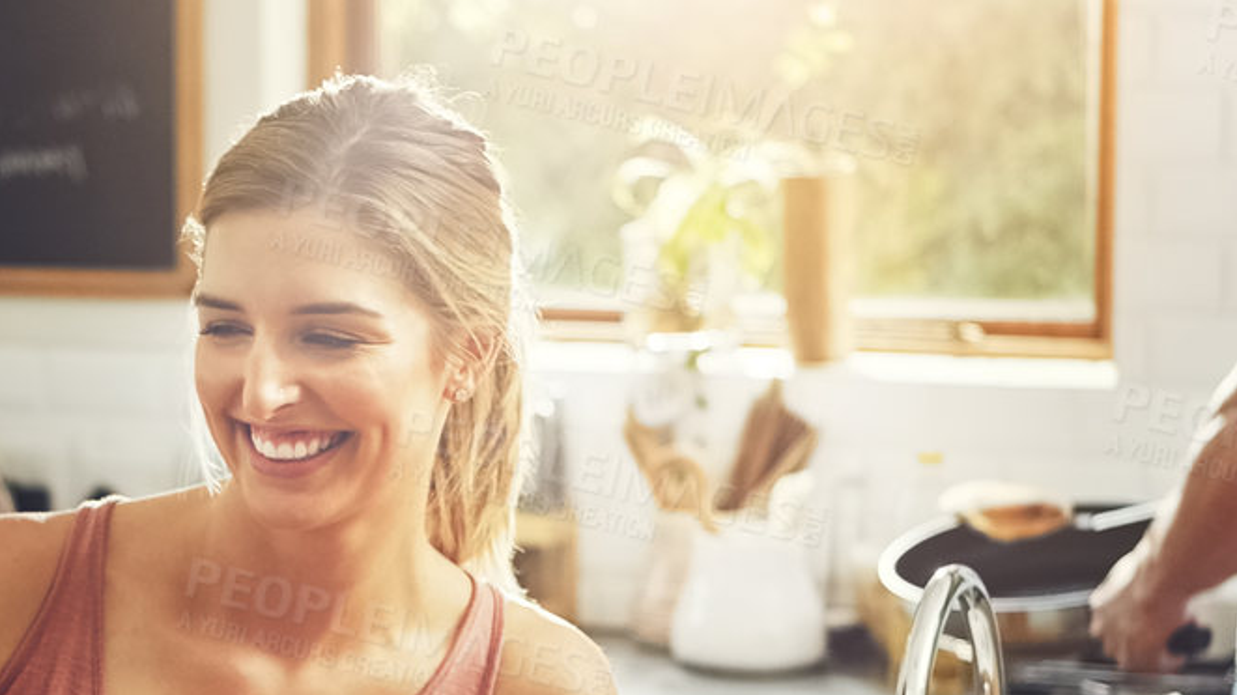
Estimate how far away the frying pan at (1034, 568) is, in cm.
370.3
